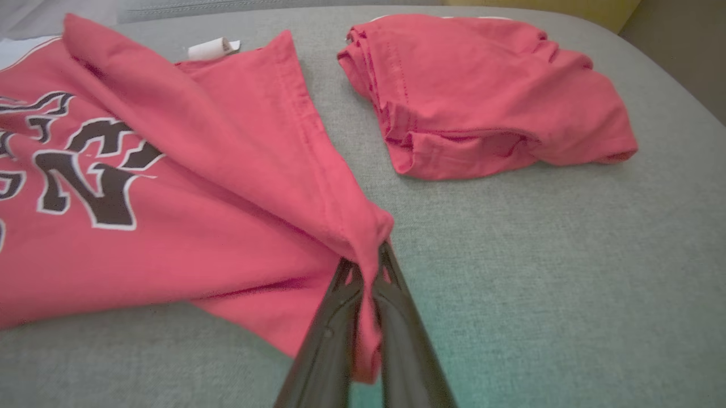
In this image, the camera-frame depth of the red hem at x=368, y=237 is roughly 0.097 m.
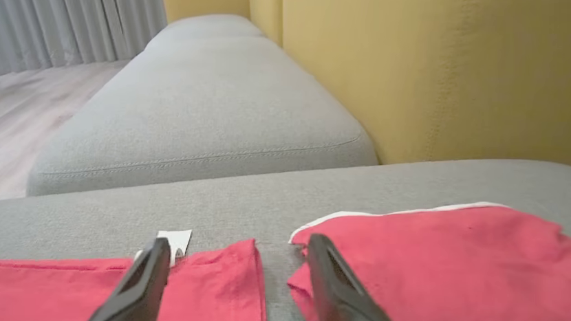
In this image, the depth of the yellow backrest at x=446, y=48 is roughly 0.462 m.
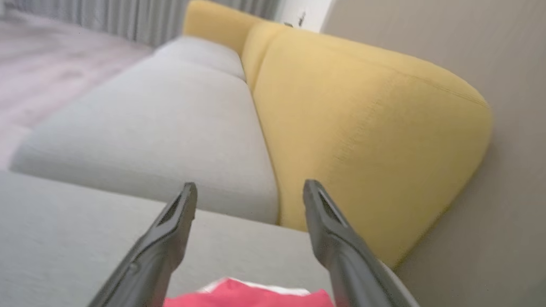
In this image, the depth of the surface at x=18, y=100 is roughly 1.144 m.
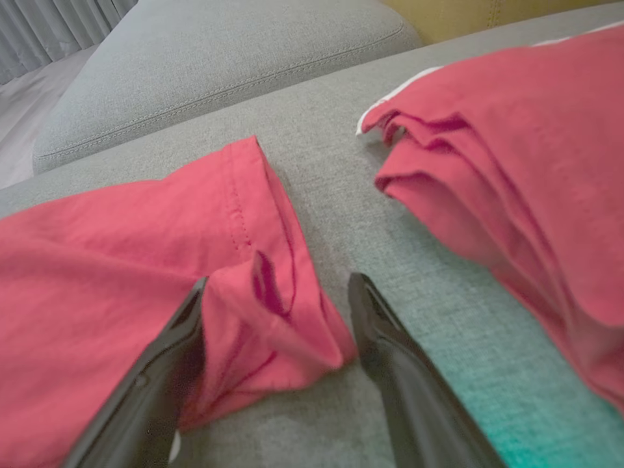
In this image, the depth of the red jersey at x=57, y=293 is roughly 0.093 m.
